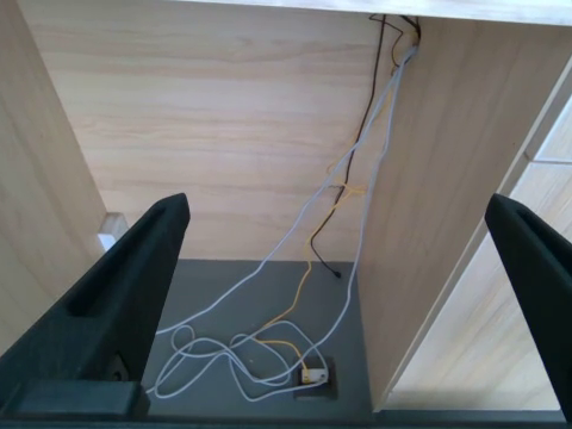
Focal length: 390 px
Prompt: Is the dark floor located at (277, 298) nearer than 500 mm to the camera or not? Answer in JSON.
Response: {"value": false}

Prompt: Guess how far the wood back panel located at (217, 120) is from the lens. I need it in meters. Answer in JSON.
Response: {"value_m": 0.910}

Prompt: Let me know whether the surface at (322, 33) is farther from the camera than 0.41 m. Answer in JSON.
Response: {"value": true}

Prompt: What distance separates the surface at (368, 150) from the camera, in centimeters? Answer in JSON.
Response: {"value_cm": 94.0}

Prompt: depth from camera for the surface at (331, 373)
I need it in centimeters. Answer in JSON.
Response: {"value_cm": 102.3}

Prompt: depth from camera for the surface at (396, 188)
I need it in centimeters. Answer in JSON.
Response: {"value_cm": 83.1}

